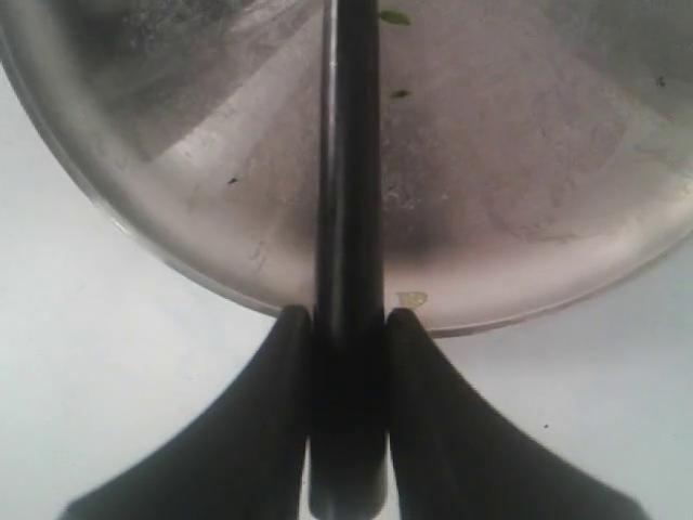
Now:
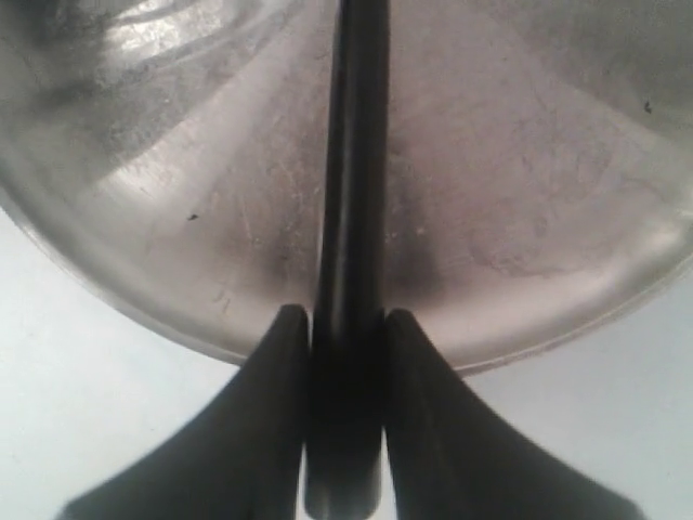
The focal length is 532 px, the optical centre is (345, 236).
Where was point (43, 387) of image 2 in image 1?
[85, 336]
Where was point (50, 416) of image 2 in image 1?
[90, 364]
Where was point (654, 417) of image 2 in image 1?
[655, 377]
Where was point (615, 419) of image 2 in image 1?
[617, 378]
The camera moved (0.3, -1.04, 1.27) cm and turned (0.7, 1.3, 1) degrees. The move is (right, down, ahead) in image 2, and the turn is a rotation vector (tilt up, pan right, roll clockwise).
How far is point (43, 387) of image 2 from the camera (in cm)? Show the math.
Same point in image 1: (85, 336)
Lens distortion: small
Corrected for the turn = (85, 336) rotated by (-0.7, -1.3, -1) degrees = (71, 349)
Disparity in y = 349 - 387 = -38 px
Pixels from centre = 349 - 236 = 113 px
Depth = (focal length × move down - pixels from centre × move ahead) / disparity = (532 × (-1.04) - 113 × 1.27) / (-38) = (-553.28 - 143.51) / (-38) = -696.79 / (-38) = 18.3 cm
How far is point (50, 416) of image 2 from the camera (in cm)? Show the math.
Same point in image 1: (90, 364)
Lens distortion: small
Corrected for the turn = (90, 364) rotated by (-0.7, -1.3, -1) degrees = (77, 377)
Disparity in y = 377 - 416 = -39 px
Pixels from centre = 377 - 236 = 141 px
Depth = (focal length × move down - pixels from centre × move ahead) / disparity = (532 × (-1.04) - 141 × 1.27) / (-39) = (-553.28 - 179.07) / (-39) = -732.35 / (-39) = 18.8 cm
